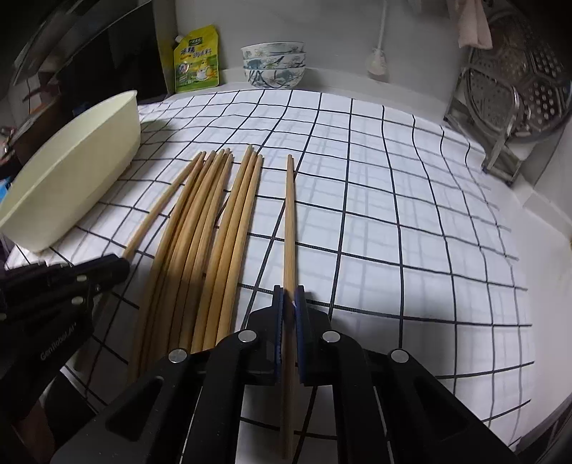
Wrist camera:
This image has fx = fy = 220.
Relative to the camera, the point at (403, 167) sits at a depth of 0.21m.
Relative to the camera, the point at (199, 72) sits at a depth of 0.38m.
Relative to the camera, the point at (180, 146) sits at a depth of 0.23m.
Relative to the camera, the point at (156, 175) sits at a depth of 0.20m.
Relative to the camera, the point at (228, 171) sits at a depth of 0.19m.
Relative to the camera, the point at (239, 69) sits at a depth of 0.39m.
